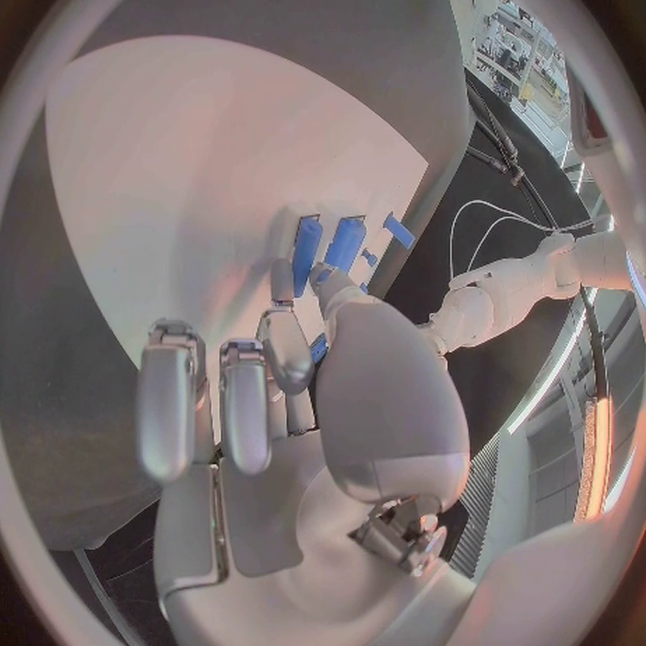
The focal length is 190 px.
Tell me the distance from the camera to point [344, 155]. Tell me briefly.
Answer:
Roughly 4 in from the viewpoint.
camera-to-point [438, 277] minus camera-to-point [167, 311]? Tell me briefly.
Answer:
Close to 21 in.
Which one is more distant from the lens: point [441, 325] or point [245, 183]? Tell me briefly.
Answer:
Point [441, 325].
How much distance lies between point [438, 277] and point [167, 311], point to point? Tell me briefly.
Answer:
Around 29 in, point to point.
what is distance of point [330, 116] to the camera
Tell me briefly.
Answer:
3 in or so.
Say how far point [245, 183] is from point [330, 116]. Tell me briefly.
Answer:
~2 in
Estimate depth: point [376, 230]. Answer in a sentence.
Answer:
The depth is 9 in.
